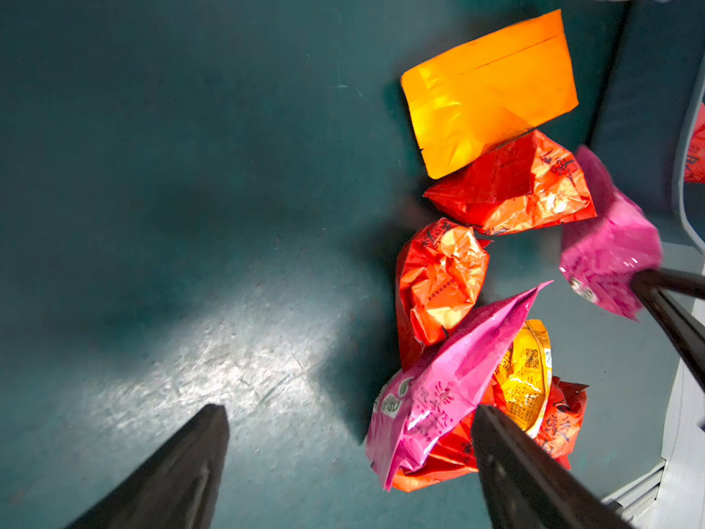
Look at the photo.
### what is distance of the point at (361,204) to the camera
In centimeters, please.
15.8 cm

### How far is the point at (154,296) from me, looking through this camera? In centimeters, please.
12.0 cm

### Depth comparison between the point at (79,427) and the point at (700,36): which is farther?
the point at (700,36)

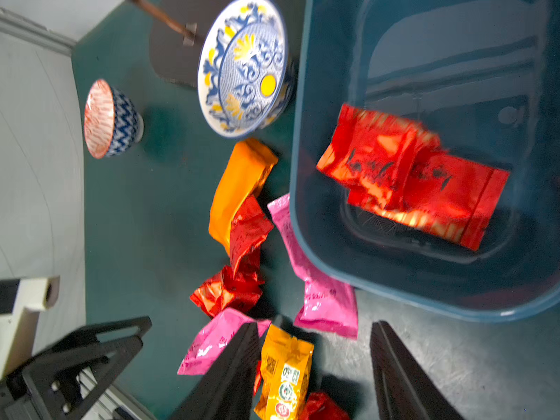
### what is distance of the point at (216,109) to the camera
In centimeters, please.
26.7 cm

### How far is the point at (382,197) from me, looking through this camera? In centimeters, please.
16.2 cm

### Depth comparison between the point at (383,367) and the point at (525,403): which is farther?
the point at (525,403)

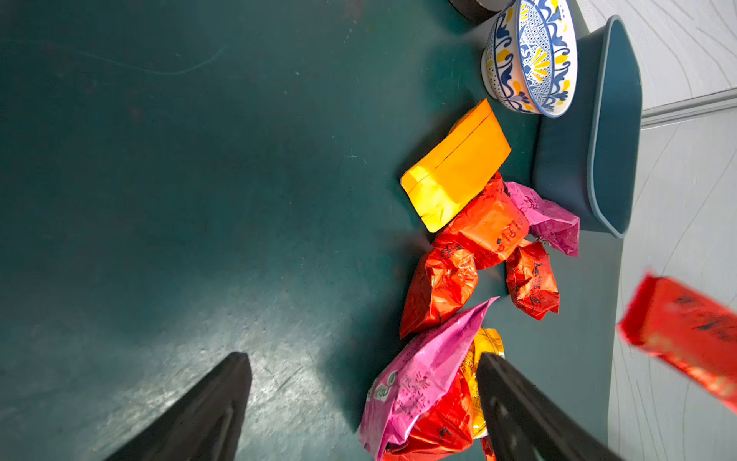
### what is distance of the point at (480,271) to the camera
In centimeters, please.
27.1 cm

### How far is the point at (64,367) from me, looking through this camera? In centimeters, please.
11.1 cm

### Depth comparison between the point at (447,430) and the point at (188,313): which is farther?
the point at (447,430)

